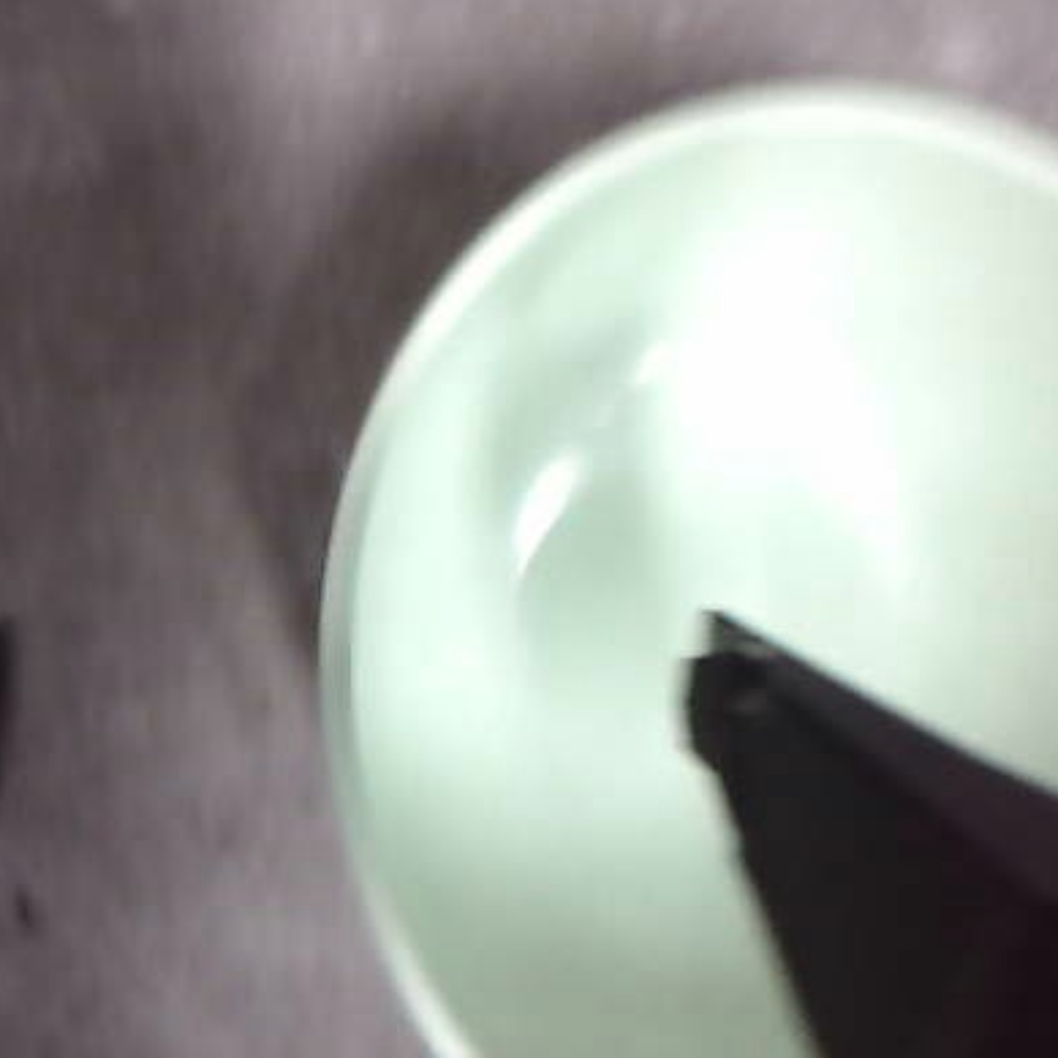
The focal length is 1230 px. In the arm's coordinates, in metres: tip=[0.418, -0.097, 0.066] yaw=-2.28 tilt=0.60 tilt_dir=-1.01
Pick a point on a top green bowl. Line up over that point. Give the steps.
Top green bowl: at (830, 365)
Where the gripper would land: (351, 656)
Offset right in the picture ≈ 0.081 m
Offset up in the picture ≈ 0.044 m
Picture right, in the arm's axes = (cos(yaw), sin(yaw)) = (cos(-2.28), sin(-2.28)) = (-0.651, -0.759)
Picture up, in the arm's axes = (-sin(yaw), cos(yaw)) = (0.759, -0.651)
Move = offset right · picture right + offset up · picture up = 0.081 · (-0.651, -0.759) + 0.044 · (0.759, -0.651) = (-0.019, -0.090) m
Target = tip + move = (0.418, -0.097) + (-0.019, -0.090) = (0.399, -0.187) m
Length of the move = √((-0.019)² + (-0.090)²) = 0.092 m
Lined up before moving (within 0.02 m)? 0.092 ≥ 0.02, so no
